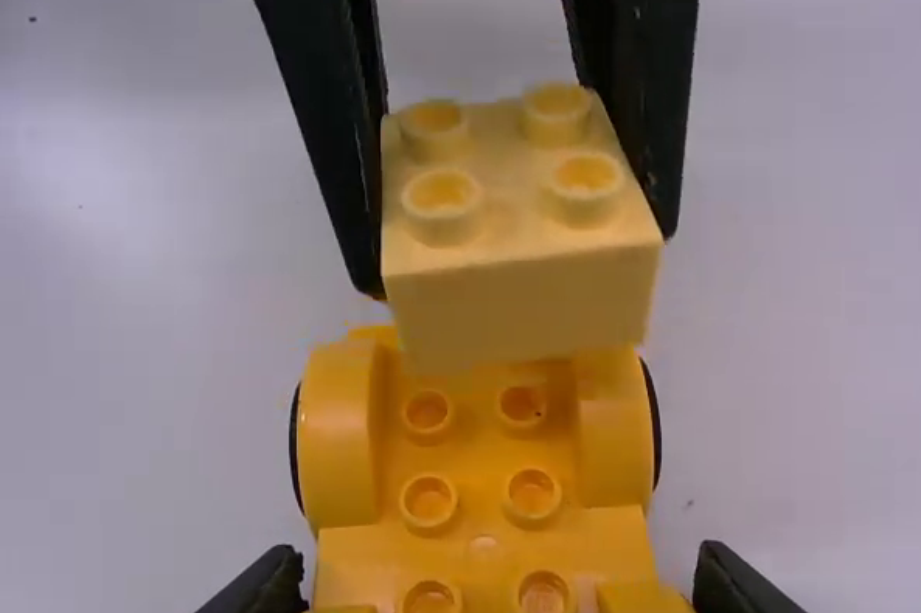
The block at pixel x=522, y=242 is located 0.054 metres from the end effector's fingertips.
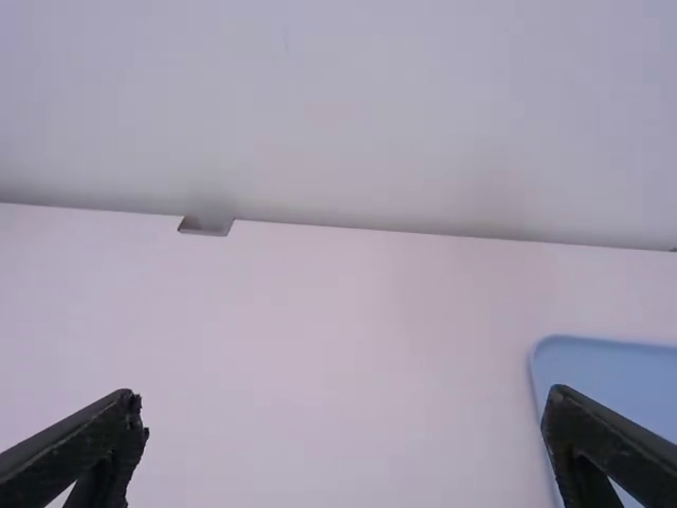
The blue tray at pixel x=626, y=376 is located 0.367 metres from the end effector's fingertips.
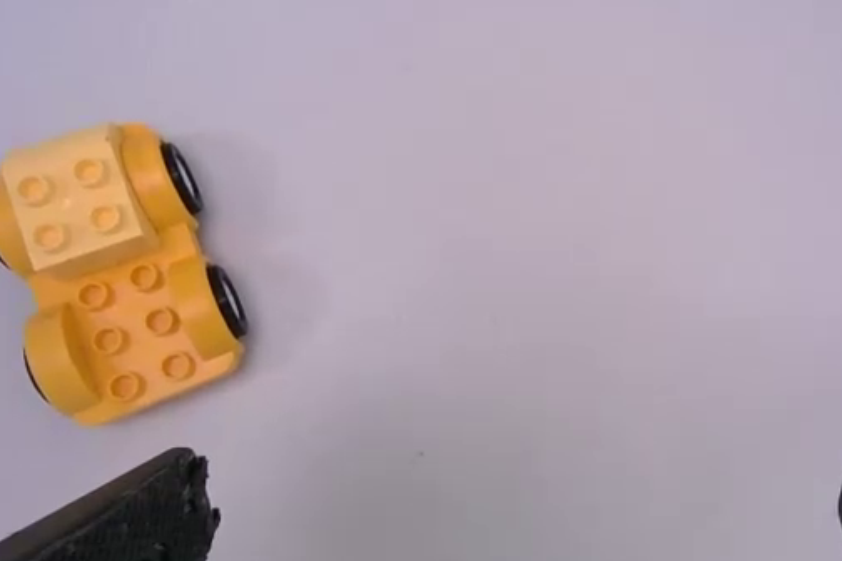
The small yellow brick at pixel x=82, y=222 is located 0.175 metres from the end effector's fingertips.
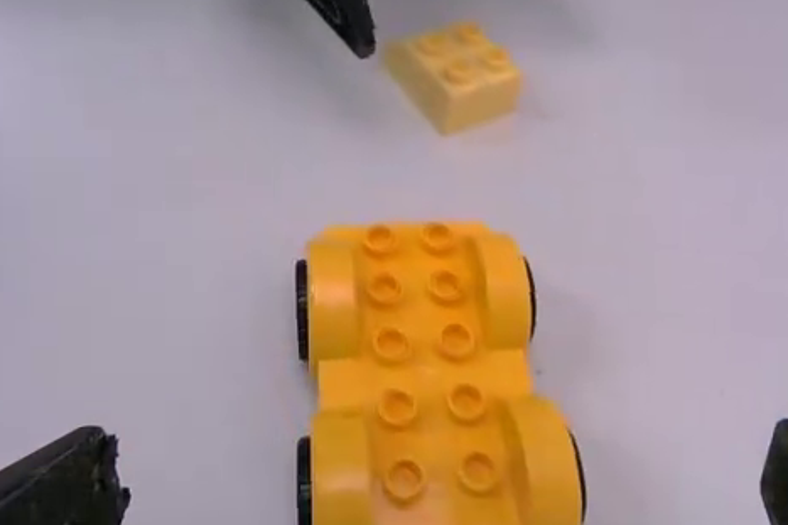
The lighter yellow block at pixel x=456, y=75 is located 0.157 metres from the end effector's fingertips.
